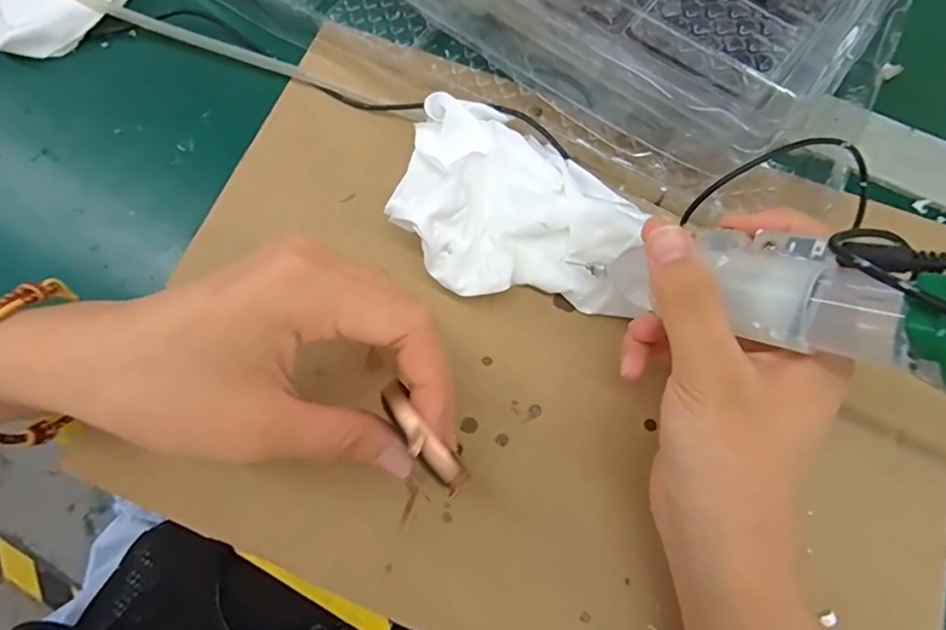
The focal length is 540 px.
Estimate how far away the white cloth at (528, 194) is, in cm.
24.8
